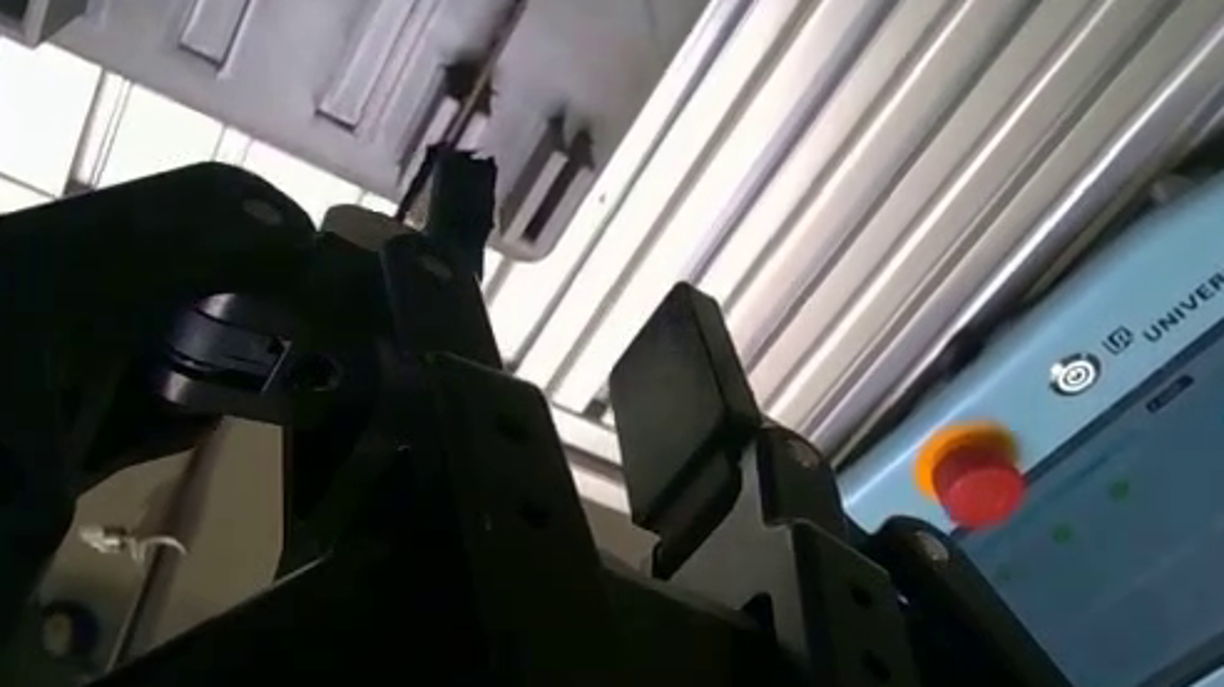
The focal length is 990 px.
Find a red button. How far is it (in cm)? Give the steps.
Pixel: (976, 484)
Edge pixels: (954, 448), (1002, 520)
Size in the image = √((1002 - 954)² + (520 - 448)²) = 87 px
Physical size ≈ 3.0 cm
Distance from the camera = focal length · physical size / size in the image = 990 · 3.0 / 87 = 34.1 cm
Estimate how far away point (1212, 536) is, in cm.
38.4
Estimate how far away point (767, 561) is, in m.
0.099
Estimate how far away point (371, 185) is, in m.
0.316
